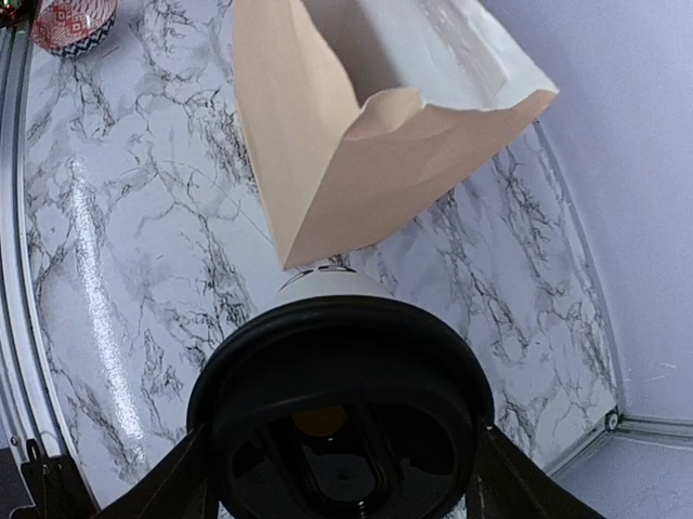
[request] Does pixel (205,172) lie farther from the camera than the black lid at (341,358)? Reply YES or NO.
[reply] YES
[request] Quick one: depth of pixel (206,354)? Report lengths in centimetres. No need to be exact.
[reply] approximately 33 centimetres
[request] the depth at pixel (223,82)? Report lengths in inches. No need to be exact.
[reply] approximately 16 inches
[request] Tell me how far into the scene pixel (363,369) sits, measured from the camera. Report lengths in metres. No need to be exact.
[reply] approximately 0.08 metres
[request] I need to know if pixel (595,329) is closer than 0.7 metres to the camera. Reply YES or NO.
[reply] YES
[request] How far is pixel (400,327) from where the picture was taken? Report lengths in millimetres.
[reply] approximately 88 millimetres
